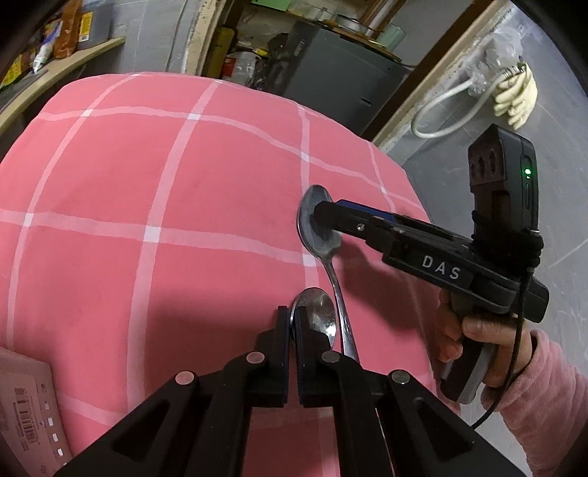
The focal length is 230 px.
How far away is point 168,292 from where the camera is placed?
0.11 meters

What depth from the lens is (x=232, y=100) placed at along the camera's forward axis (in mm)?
178

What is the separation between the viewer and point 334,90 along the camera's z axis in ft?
2.71

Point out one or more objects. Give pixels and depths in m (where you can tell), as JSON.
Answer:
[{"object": "pink cardboard box", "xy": [26, 411]}, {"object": "pink checked tablecloth", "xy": [165, 176], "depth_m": 0.123}]

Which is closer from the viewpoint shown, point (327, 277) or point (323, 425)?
point (323, 425)

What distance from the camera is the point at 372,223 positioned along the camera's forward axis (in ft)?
0.43

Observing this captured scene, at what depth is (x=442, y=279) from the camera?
97 millimetres

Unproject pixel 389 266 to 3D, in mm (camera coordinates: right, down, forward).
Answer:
(87, 10, 187)

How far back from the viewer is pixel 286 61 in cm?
84.9

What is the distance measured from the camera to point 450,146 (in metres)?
0.56

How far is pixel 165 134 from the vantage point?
0.13m

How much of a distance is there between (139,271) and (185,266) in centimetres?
2.7

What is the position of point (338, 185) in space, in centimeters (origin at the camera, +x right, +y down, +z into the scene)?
(4.5, -6.7, 20.3)

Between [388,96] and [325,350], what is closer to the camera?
[325,350]

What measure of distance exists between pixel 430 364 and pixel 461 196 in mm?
618

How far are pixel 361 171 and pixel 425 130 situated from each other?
2.148ft

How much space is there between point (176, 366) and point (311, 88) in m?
1.10

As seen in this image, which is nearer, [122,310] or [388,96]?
[122,310]
